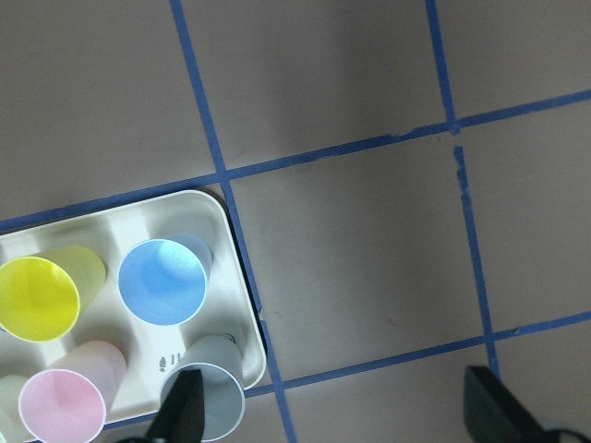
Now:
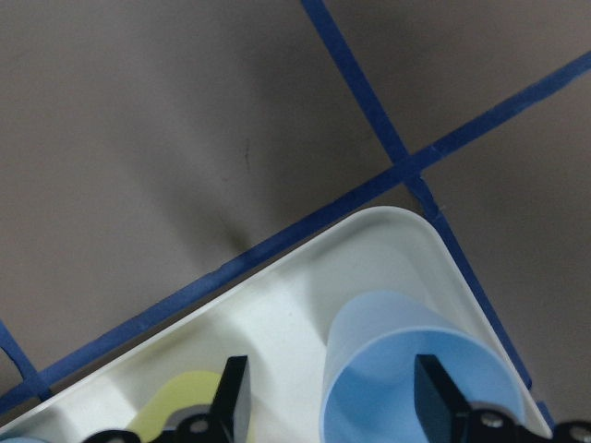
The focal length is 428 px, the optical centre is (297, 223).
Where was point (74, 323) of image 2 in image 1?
[23, 201]
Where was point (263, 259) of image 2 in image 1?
[135, 199]
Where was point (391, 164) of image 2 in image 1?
[215, 172]
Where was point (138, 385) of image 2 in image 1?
[48, 245]
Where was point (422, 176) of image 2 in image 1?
[230, 183]
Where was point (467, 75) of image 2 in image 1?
[266, 139]
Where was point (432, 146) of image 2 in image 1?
[239, 169]
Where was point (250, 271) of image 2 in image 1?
[126, 204]
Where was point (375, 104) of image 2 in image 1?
[215, 138]
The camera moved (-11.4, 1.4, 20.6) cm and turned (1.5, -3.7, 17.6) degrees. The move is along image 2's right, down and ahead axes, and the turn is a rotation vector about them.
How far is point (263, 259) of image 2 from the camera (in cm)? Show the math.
Same point in image 1: (135, 199)
Lens distortion: small
With the camera's turn undone = (135, 199) rotated by (-1.5, 3.7, -17.6) degrees = (167, 255)
Parallax in x = 167 - 263 = -96 px
Pixels from centre = 167 - 297 = -130 px
Depth = (focal length * move right - pixels from centre * move ahead) / parallax = (428 * (-11.4) - (-130) * 20.6) / (-96) = (-4879.2 - (-2678)) / (-96) = -2201.2 / (-96) = 22.9 cm
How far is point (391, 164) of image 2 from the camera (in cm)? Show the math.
Same point in image 1: (215, 172)
Lens distortion: small
With the camera's turn undone = (215, 172) rotated by (-1.5, 3.7, -17.6) degrees = (233, 206)
Parallax in x = 233 - 391 = -158 px
Pixels from centre = 233 - 297 = -64 px
Depth = (focal length * move right - pixels from centre * move ahead) / parallax = (428 * (-11.4) - (-64) * 20.6) / (-158) = (-4879.2 - (-1318.4)) / (-158) = -3560.8 / (-158) = 22.5 cm
